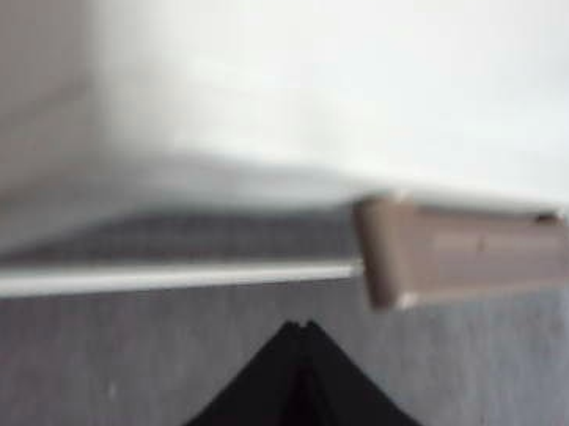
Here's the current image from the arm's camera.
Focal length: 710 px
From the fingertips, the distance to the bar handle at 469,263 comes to 8.4 centimeters.
